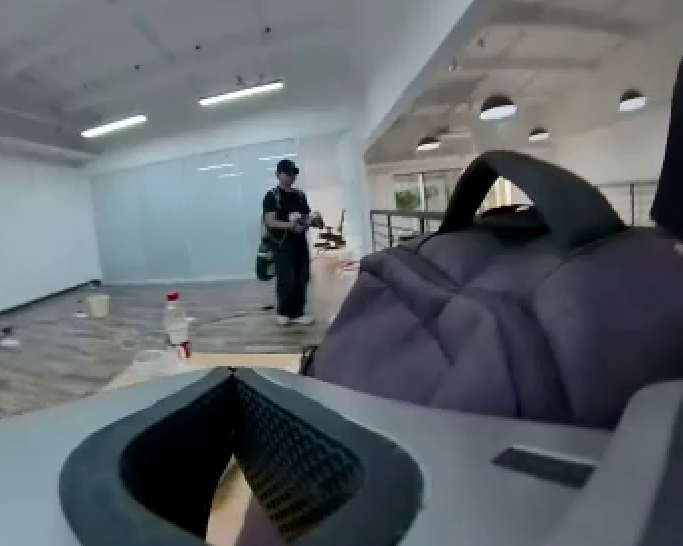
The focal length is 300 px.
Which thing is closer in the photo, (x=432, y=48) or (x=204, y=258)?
(x=432, y=48)

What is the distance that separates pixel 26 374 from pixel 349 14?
18.401 feet

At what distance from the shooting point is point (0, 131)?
2.073 metres

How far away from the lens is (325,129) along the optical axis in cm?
498.1

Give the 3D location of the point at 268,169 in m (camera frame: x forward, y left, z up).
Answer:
(4.914, 1.202, 1.804)

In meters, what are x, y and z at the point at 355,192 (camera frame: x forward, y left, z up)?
(5.285, -0.279, 1.383)

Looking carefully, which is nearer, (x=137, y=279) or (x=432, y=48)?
(x=432, y=48)

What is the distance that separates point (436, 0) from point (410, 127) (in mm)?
5268

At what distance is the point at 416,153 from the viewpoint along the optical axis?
6750 mm

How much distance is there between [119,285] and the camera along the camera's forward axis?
180.15 inches

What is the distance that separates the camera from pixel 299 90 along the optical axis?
475.2 cm

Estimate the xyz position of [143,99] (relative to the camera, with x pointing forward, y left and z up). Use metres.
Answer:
(4.086, 3.466, 3.216)

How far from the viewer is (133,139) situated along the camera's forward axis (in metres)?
4.297

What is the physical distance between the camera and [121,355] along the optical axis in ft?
7.389

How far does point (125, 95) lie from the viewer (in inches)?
143.68

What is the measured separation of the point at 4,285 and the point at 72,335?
76.34 inches

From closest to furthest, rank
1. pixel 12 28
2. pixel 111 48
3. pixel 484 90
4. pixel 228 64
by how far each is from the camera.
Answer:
pixel 12 28 → pixel 111 48 → pixel 228 64 → pixel 484 90

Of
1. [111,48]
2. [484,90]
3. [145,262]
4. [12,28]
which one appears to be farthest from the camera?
[484,90]

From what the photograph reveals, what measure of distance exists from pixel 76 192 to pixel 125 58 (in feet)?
9.564

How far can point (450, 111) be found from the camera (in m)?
6.646

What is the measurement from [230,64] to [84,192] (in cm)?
385.6

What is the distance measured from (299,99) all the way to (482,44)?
322.1 cm

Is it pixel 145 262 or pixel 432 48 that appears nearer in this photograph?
pixel 432 48
